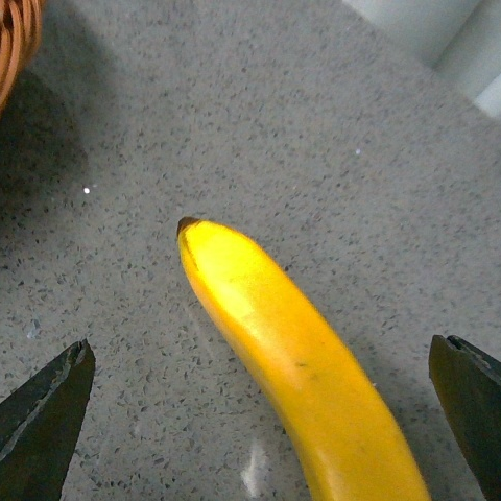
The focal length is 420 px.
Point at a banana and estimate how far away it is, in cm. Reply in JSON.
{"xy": [287, 356], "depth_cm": 14.5}
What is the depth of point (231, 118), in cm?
23.5
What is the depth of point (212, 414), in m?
0.17
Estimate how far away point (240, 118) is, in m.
0.24
